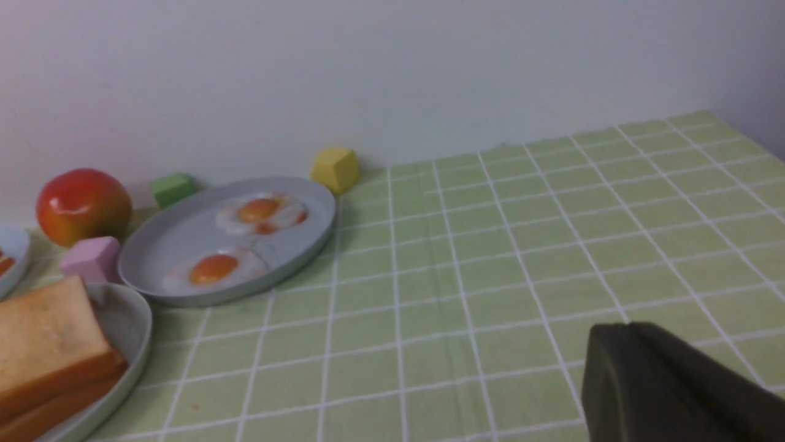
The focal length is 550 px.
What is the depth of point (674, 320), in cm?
33.6
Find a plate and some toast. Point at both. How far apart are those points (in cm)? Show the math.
Plate: at (178, 237), depth ≈ 51.7 cm
Toast: at (58, 356), depth ≈ 34.4 cm
Gap across the image ≈ 7.2 cm
Depth gap = 51.7 - 34.4 = 17.3 cm
Distance = √(gap across the image² + depth gap²) = √(7.2² + 17.3²) = 18.7 cm
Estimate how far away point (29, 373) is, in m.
0.334
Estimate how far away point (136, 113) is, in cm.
54.7
